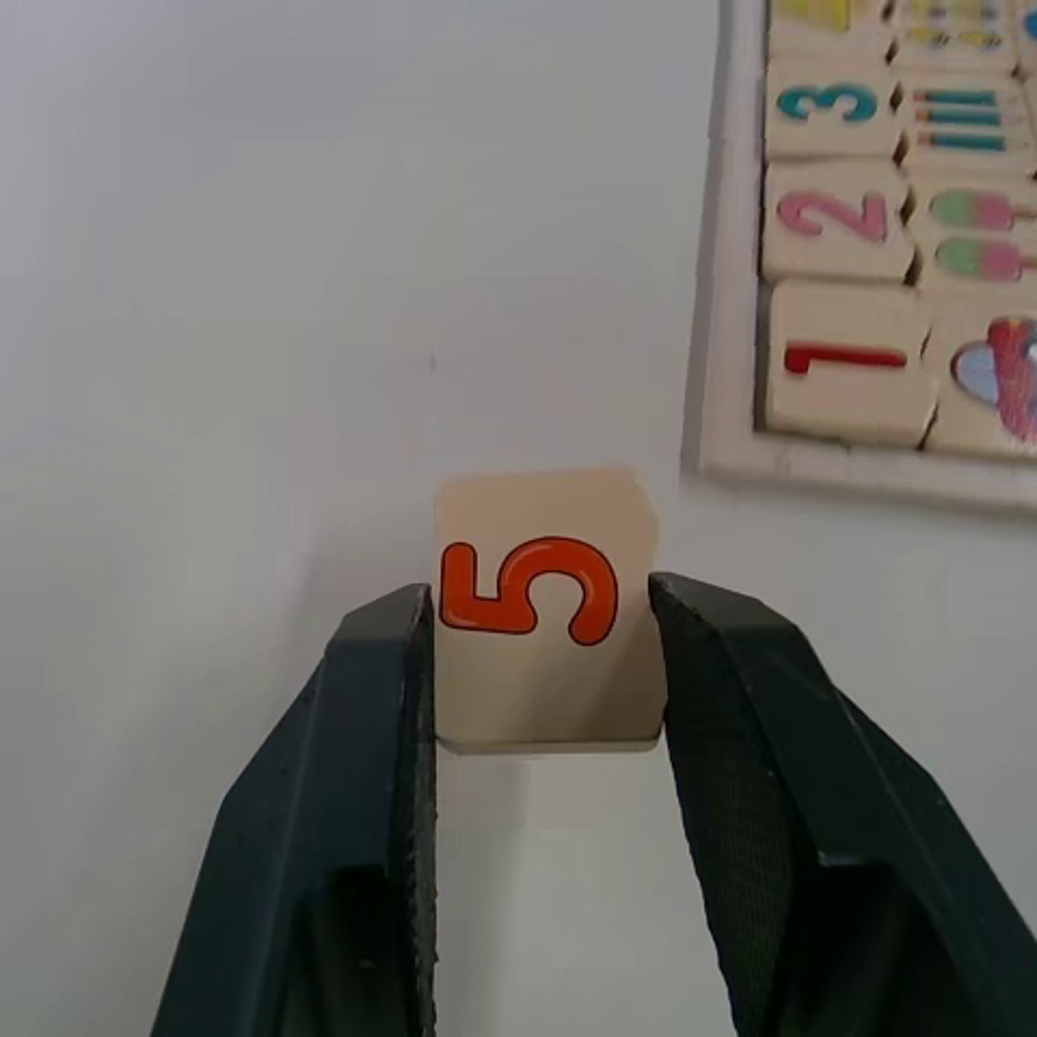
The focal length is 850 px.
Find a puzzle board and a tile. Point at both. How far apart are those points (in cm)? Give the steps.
Puzzle board: pixel (925, 301), depth ≈ 15.9 cm
Tile: pixel (847, 379), depth ≈ 15.2 cm
Gap in the image plane ≈ 2.4 cm
Depth gap = 15.9 - 15.2 = 0.7 cm
Straight-line distance = √(gap in the image plane² + depth gap²) = √(2.4² + 0.7²) = 2.5 cm
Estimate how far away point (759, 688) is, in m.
0.071
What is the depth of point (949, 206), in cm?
17.2
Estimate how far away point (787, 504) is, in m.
0.143
